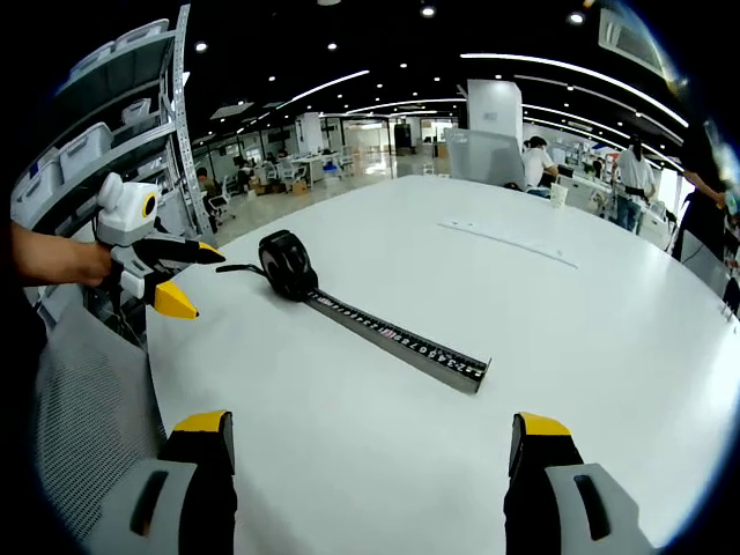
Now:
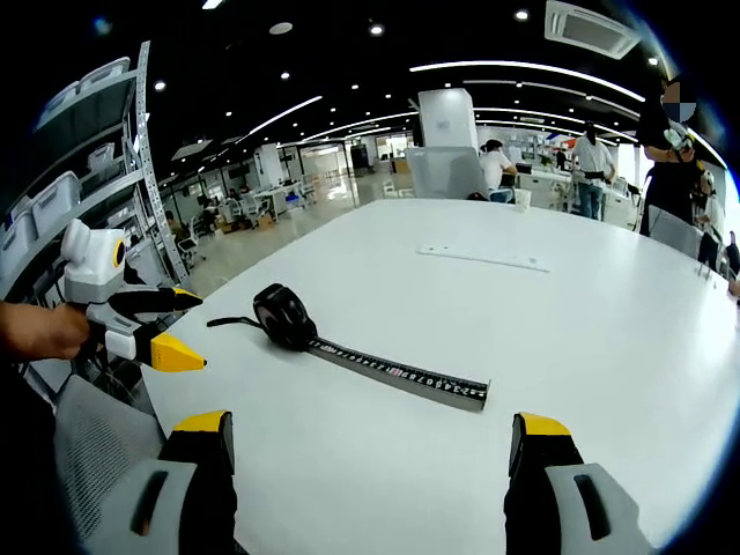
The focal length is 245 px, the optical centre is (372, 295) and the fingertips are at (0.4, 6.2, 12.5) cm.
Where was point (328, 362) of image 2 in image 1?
[324, 316]
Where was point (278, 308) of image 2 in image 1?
[280, 253]
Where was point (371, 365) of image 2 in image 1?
[365, 323]
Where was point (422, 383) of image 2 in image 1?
[415, 350]
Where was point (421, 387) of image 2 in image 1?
[414, 356]
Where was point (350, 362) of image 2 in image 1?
[345, 318]
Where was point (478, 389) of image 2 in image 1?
[476, 367]
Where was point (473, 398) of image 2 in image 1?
[468, 376]
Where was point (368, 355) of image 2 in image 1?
[363, 312]
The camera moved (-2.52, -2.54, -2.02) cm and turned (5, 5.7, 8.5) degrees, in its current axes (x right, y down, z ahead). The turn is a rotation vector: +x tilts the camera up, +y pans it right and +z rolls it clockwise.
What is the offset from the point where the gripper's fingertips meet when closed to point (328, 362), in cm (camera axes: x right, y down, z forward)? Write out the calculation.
In image 1: (324, 316)
Lens distortion: small
With the camera's turn undone = (324, 316) rotated by (-5, -5.7, -8.5) degrees = (303, 347)
Shift in x = 303 − 328 = -25 px
Pixels from centre = 303 − 372 = -69 px
Depth = (focal length × move right − pixels from centre × move ahead) ÷ shift = (245 × (-2.52) − (-69) × (-2.02)) ÷ (-25) = (-617.4 − 139.38) ÷ (-25) = -756.78 ÷ (-25) = 30.3 cm
Right of the camera ≈ -5.6 cm
Down from the camera ≈ 8.5 cm
From the fingertips = (right, down, depth) − fingertips = (-5.6, 8.5, 30.3) − (0.4, 6.2, 12.5) = (-6.0, 2.3, 17.8) cm
Between the fingers? no
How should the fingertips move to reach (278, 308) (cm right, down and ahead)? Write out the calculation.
In image 1: (280, 253)
Lens distortion: small
With the camera's turn undone = (280, 253) rotated by (-5, -5.7, -8.5) degrees = (248, 290)
Shift in x = 248 − 278 = -30 px
Pixels from centre = 248 − 372 = -124 px
Depth = (focal length × move right − pixels from centre × move ahead) ÷ shift = (245 × (-2.52) − (-124) × (-2.02)) ÷ (-30) = (-617.4 − 250.48) ÷ (-30) = -867.88 ÷ (-30) = 28.9 cm
Right of the camera ≈ -11.7 cm
Down from the camera ≈ 1.5 cm
From the fingertips = (right, down, depth) − fingertips = (-11.7, 1.5, 28.9) − (0.4, 6.2, 12.5) = (-12.1, -4.7, 16.4) cm
Between the fingers? no
